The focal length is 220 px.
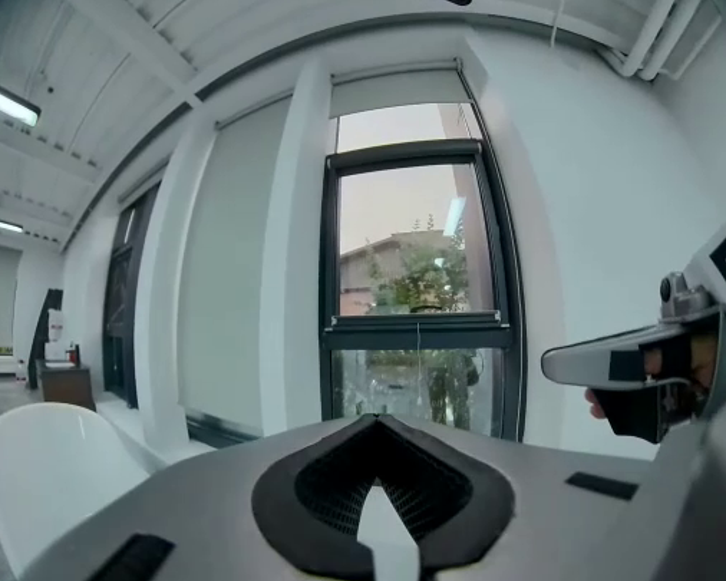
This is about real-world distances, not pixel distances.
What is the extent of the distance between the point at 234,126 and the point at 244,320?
4.475 ft

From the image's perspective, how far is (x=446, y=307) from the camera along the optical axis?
833mm

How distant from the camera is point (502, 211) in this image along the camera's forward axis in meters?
0.734

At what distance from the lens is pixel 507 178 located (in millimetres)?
714

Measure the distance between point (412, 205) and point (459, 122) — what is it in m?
0.644

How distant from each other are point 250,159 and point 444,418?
1632 mm

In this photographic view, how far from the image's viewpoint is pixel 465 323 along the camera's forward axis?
28.97 inches

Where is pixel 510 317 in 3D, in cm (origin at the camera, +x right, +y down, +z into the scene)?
(54.0, 9.4, 69.6)

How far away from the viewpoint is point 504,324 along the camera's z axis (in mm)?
694

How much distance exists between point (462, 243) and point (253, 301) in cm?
91.7

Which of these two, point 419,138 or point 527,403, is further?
point 419,138

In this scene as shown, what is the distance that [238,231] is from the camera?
0.970 meters

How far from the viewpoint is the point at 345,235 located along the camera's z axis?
1.007m

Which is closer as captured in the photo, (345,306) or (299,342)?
(299,342)

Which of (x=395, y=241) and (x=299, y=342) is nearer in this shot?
(x=299, y=342)

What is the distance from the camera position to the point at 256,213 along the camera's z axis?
957 mm

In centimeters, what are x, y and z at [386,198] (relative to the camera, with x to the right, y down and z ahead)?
(10.8, -43.5, 98.6)

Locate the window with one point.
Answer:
(416,287)
